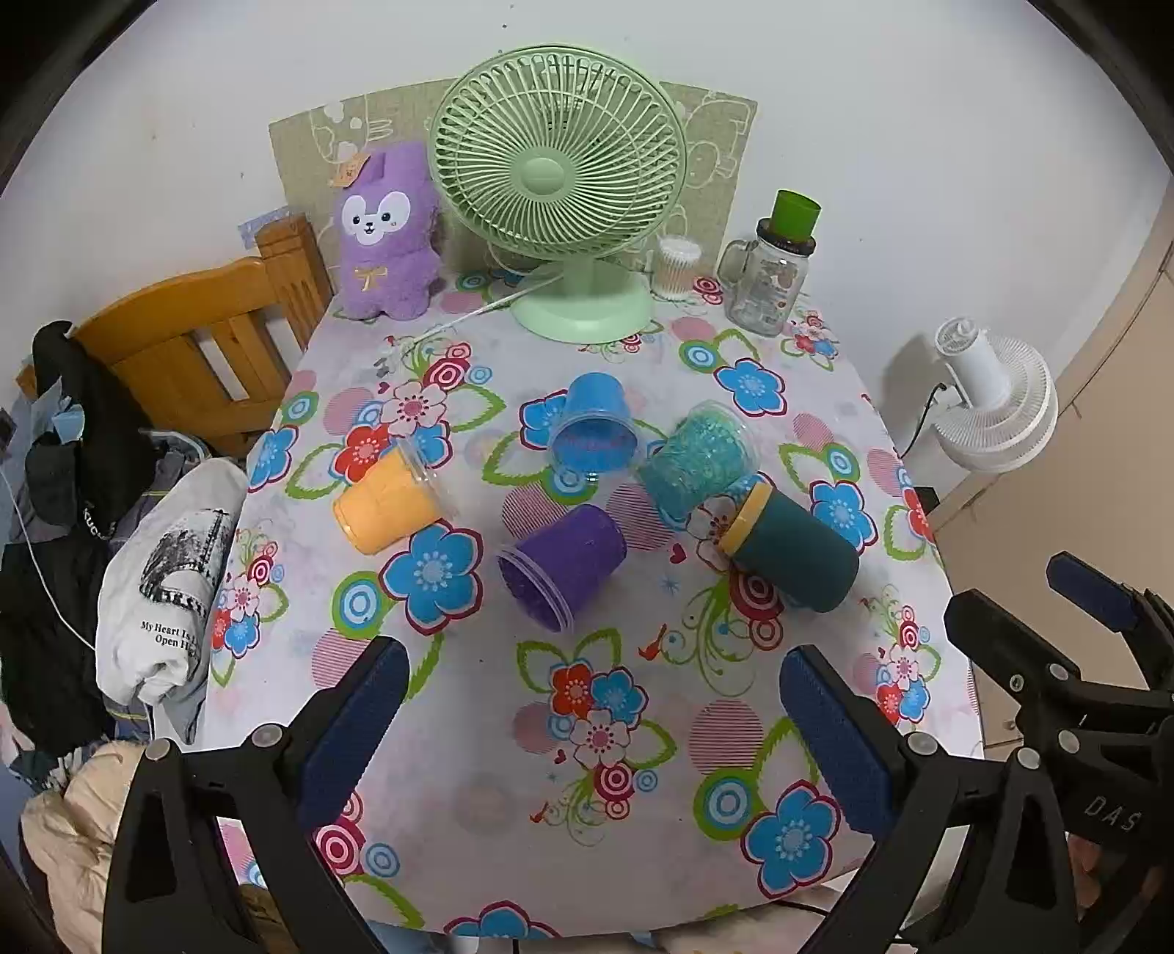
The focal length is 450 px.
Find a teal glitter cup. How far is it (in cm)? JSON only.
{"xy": [698, 463], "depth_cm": 33.9}
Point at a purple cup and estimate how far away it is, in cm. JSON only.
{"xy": [562, 566], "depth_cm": 28.0}
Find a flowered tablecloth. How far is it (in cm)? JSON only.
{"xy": [588, 845], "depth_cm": 24.6}
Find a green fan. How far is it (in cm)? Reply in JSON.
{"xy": [562, 184], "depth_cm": 28.3}
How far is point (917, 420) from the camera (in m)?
0.662
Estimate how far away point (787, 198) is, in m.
0.373
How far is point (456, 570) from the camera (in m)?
0.341
